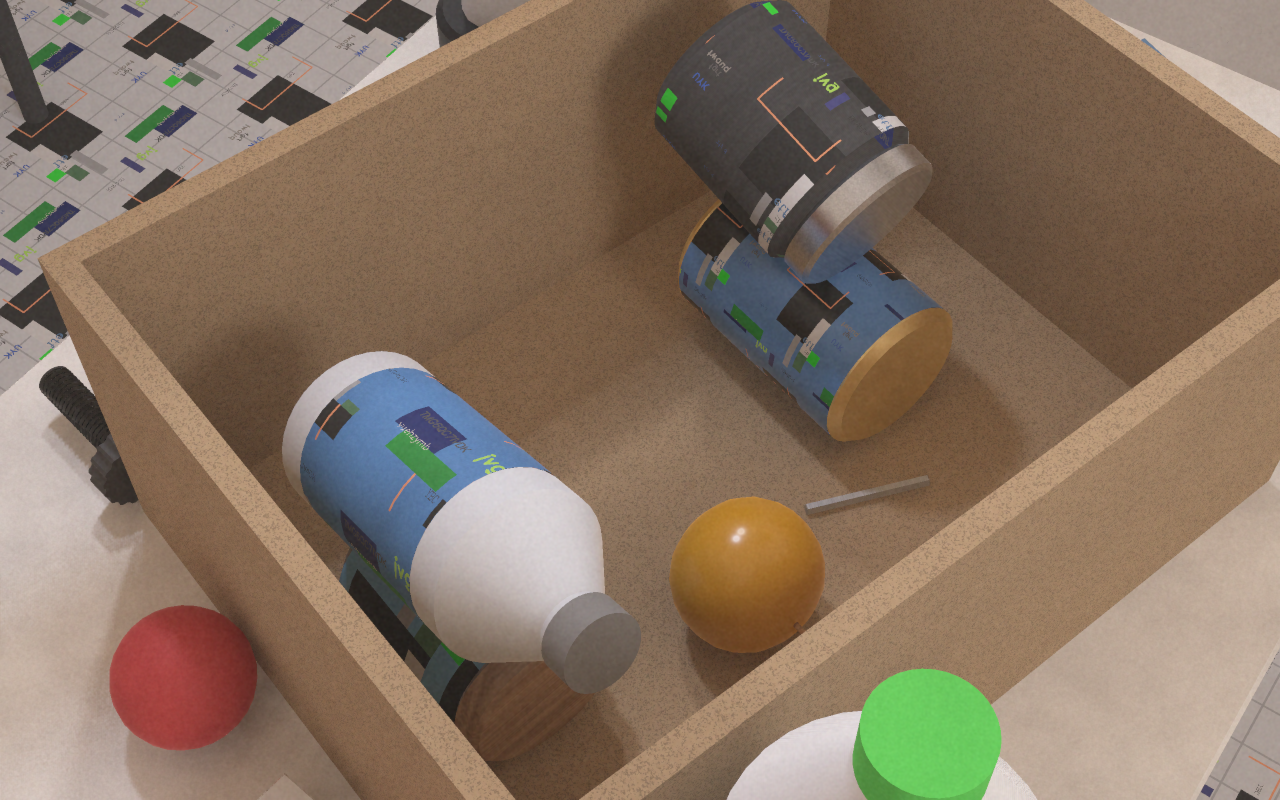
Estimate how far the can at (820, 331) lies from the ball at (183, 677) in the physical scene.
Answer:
It comes to 29.5 centimetres.
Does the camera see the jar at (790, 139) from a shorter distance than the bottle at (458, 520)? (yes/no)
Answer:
no
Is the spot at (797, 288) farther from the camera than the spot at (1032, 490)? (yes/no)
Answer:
yes
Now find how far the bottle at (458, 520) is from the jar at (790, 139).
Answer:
My estimate is 22.4 centimetres.
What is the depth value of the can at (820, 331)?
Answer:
Depth: 74.8 centimetres.
